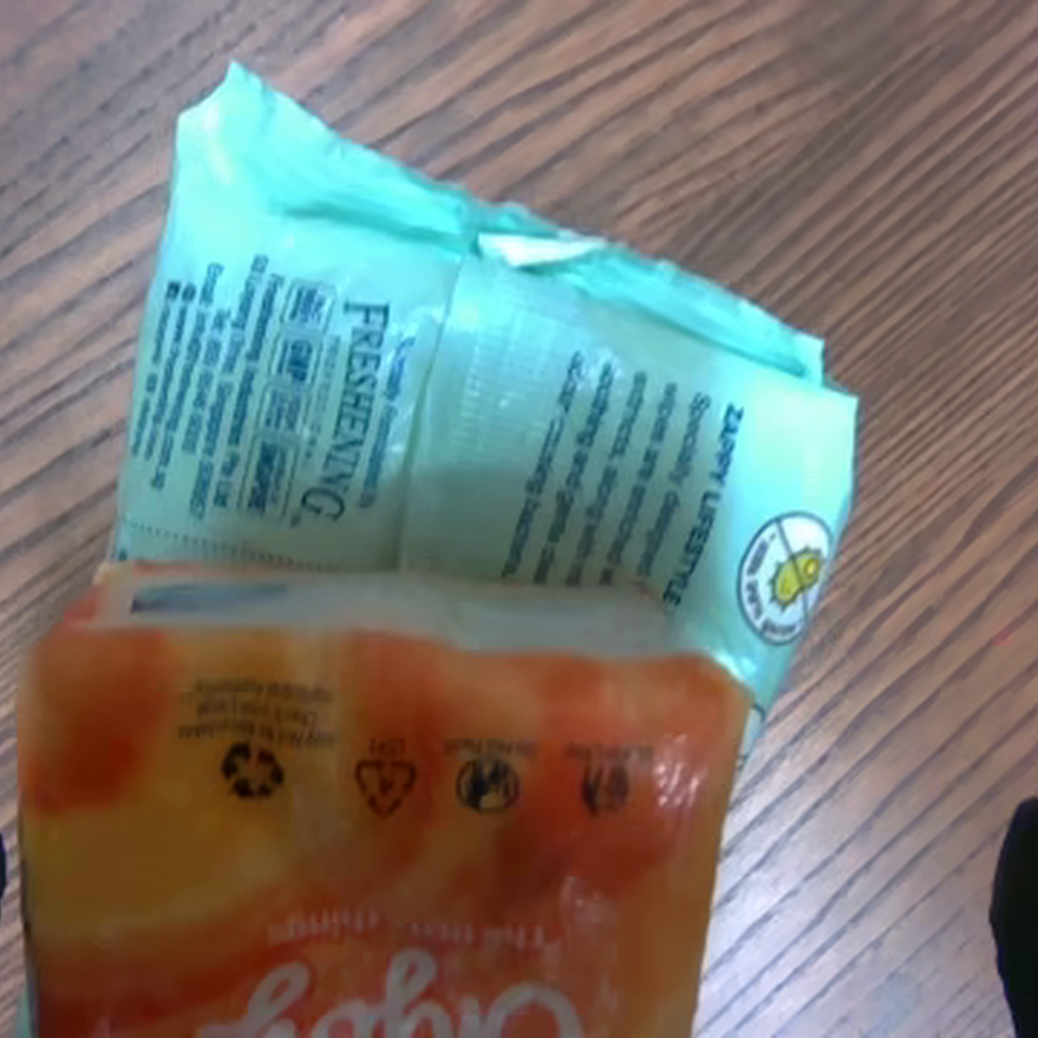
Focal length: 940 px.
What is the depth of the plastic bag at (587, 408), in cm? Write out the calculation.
Actual span ≈ 6.9 cm
Opposite edges: (148, 306), (853, 470)
Span in pixels = √((853 - 148)² + (470 - 306)²) = 724 px
Distance from the camera = focal length × actual span / span in pixels = 940 × 6.9 / 724 = 9.0 cm
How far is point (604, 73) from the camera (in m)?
0.194
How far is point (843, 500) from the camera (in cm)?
9.2
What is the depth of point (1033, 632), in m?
0.226
